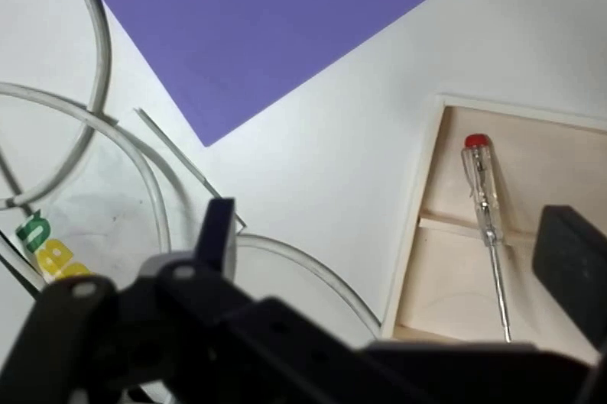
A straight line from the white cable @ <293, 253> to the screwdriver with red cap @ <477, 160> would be 15.3 cm long.
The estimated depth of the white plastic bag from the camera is 45.9 cm.
